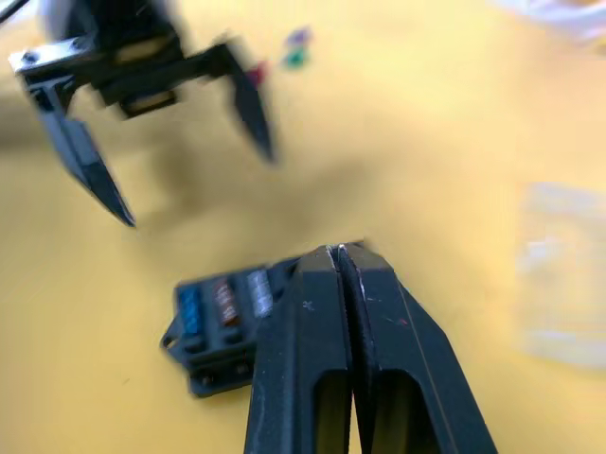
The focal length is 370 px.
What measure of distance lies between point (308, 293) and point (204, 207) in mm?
156

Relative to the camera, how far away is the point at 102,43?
170 millimetres

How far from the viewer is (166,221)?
207mm

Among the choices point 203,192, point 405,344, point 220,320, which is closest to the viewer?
point 405,344

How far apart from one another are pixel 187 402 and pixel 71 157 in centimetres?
11.9

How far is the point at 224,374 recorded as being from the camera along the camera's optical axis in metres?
0.15

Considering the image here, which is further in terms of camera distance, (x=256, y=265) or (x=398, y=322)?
(x=256, y=265)

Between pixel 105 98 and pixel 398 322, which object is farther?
pixel 105 98

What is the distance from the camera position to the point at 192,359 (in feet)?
0.47

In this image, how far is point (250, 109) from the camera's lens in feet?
0.64

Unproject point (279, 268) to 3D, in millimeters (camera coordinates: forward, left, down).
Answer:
(164, 11, 20)

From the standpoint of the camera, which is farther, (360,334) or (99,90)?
(99,90)

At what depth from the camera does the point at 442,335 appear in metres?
0.07

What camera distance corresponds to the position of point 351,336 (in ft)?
0.23

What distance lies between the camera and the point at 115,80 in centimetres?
18.7

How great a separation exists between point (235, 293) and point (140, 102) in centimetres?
12.4

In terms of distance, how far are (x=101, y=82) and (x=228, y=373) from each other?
0.15m

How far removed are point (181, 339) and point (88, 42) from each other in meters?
0.14

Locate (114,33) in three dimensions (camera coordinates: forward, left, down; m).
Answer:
(0.171, 0.089, -0.089)

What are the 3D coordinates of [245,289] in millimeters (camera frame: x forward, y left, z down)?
(159, 25, 29)

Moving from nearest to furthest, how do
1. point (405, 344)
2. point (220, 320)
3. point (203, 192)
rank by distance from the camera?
point (405, 344) → point (220, 320) → point (203, 192)

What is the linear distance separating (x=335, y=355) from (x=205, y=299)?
0.11 m

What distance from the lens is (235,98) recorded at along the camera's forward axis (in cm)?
19.8
